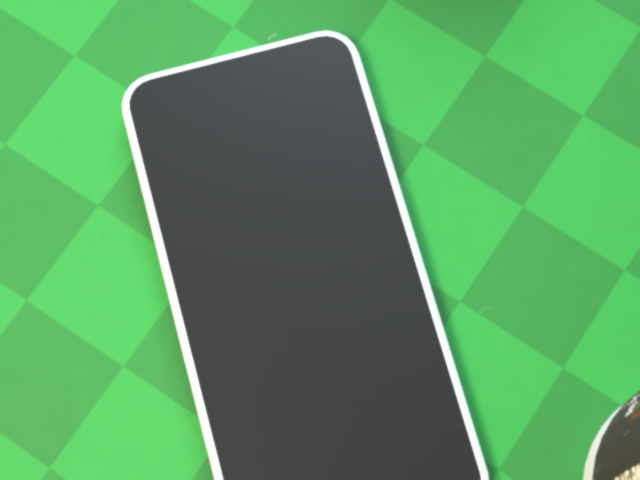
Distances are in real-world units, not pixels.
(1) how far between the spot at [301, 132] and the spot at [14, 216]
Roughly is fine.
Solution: 3 inches or so.
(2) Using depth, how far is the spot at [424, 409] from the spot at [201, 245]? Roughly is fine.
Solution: Just about 3 inches.
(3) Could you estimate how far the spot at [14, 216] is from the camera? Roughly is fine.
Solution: Maybe 16 inches.
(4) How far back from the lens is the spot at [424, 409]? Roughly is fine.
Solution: The depth is 15 inches.
